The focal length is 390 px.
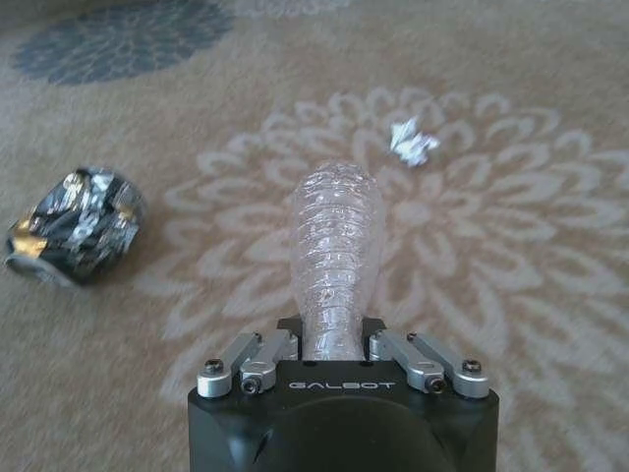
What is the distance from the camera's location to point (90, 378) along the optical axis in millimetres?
248

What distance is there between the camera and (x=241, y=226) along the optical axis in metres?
0.330

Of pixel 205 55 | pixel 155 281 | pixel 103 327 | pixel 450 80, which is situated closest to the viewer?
pixel 103 327

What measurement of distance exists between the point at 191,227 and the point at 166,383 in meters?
0.137

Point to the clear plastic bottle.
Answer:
(334, 256)

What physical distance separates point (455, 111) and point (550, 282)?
23.0 cm

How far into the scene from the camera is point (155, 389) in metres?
0.240

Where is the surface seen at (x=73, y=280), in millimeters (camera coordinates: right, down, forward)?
(-166, 29, 268)

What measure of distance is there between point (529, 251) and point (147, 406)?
287mm

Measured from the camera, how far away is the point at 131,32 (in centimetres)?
66.9

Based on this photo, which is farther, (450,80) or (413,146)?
(450,80)

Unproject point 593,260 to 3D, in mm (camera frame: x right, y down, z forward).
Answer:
(208, 16, 281)

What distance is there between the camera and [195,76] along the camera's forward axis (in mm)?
533

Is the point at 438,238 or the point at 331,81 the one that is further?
the point at 331,81

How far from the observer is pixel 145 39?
64.2cm

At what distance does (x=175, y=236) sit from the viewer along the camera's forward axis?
328mm

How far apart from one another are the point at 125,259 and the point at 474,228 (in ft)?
0.934

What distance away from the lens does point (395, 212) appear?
0.327 m
